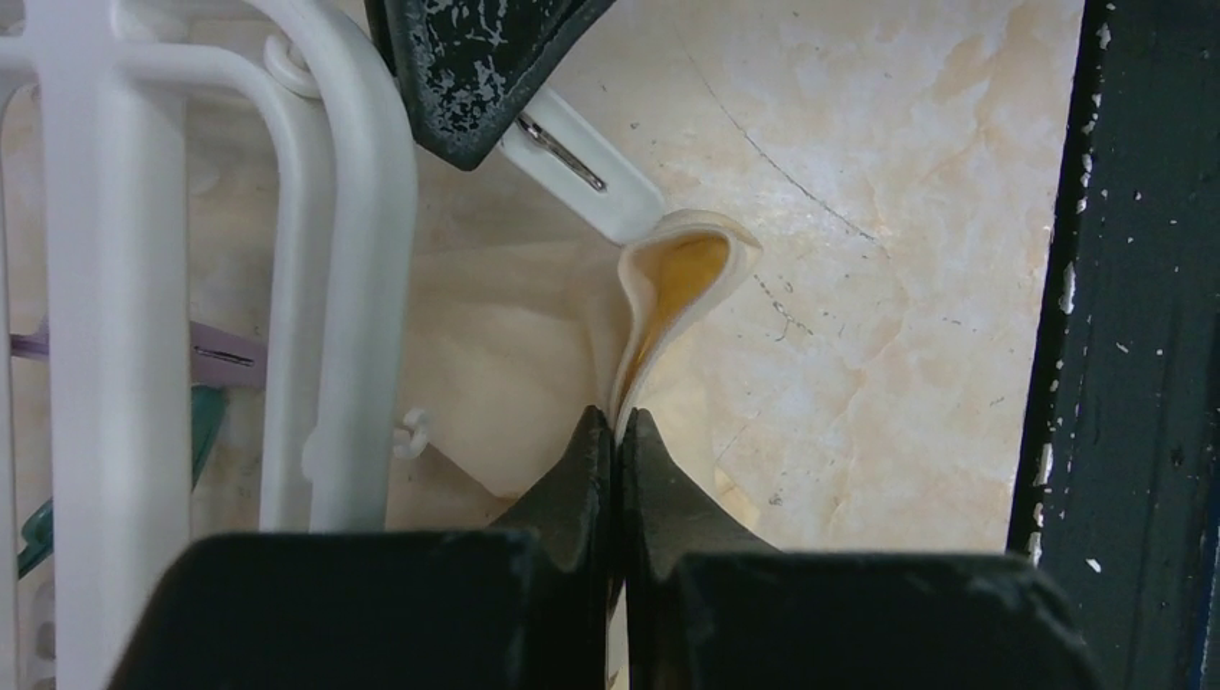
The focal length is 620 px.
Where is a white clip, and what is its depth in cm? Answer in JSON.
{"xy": [553, 144], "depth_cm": 11.7}
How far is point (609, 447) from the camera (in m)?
0.12
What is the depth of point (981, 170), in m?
0.22
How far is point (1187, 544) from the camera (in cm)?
21.8
